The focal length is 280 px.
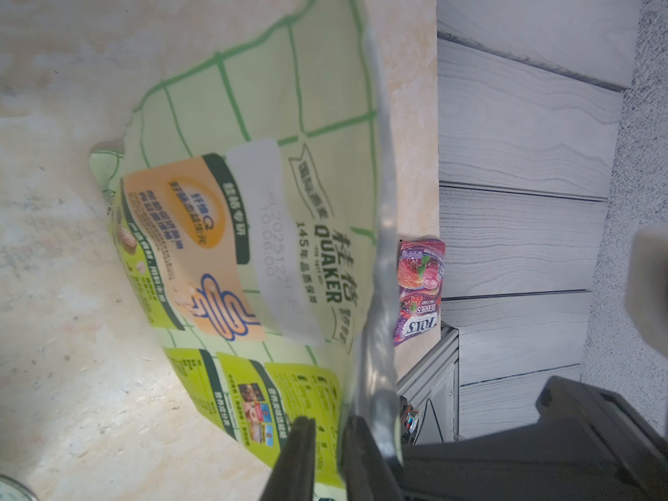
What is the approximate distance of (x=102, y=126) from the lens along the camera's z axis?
17.9 centimetres

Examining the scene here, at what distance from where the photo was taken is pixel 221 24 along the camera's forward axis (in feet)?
0.73

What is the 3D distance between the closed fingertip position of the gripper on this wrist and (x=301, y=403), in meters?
0.01

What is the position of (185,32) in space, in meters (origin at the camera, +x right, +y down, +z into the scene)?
(-0.110, -0.149, 0.208)

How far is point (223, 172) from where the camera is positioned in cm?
9.4

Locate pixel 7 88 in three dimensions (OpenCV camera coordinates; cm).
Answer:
(-18.1, -8.4, 15.0)

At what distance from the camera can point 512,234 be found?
0.50 metres

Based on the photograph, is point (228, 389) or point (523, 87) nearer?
point (228, 389)

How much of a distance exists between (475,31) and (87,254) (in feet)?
1.77

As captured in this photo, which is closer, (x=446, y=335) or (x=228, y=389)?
(x=228, y=389)

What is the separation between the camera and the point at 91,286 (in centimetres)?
18.2

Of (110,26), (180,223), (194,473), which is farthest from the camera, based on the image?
(194,473)

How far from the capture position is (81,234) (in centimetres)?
17.6

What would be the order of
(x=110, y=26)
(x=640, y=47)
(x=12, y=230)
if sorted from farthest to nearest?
(x=640, y=47) > (x=110, y=26) > (x=12, y=230)

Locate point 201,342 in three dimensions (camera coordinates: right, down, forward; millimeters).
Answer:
(-65, 42, 132)

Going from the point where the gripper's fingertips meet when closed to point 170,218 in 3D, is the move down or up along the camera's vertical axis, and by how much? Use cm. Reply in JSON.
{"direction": "up", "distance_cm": 6.8}

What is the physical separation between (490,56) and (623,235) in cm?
31.1

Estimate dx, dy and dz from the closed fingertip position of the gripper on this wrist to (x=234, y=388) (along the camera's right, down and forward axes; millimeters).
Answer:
(-42, 6, 34)

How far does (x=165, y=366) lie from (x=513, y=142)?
1.773 ft

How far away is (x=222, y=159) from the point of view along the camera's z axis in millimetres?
92

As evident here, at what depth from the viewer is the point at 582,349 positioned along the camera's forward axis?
52.5 cm

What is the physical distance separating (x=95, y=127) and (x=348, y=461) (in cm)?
22.8

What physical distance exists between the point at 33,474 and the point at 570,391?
309mm

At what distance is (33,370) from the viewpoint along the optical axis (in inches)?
6.50

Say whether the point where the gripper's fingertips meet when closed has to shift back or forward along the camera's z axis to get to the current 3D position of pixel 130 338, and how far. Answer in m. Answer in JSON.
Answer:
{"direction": "forward", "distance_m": 0.108}

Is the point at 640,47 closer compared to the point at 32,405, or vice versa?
the point at 32,405

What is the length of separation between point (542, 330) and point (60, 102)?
699 mm
